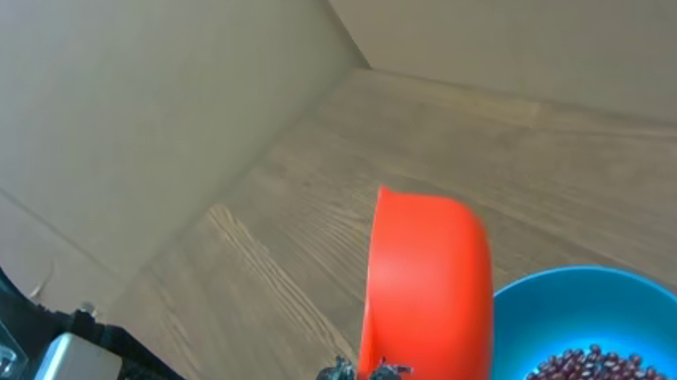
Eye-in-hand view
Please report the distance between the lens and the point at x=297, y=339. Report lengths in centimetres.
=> Roughly 60.1 cm from the viewpoint.
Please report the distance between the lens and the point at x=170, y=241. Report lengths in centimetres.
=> Roughly 100.7 cm from the viewpoint.
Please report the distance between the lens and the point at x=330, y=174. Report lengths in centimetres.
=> Roughly 82.2 cm from the viewpoint.
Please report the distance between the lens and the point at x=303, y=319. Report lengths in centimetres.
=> Roughly 61.9 cm from the viewpoint.
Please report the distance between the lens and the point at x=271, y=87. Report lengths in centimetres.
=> Roughly 98.4 cm from the viewpoint.
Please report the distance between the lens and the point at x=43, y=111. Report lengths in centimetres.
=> Roughly 85.5 cm from the viewpoint.
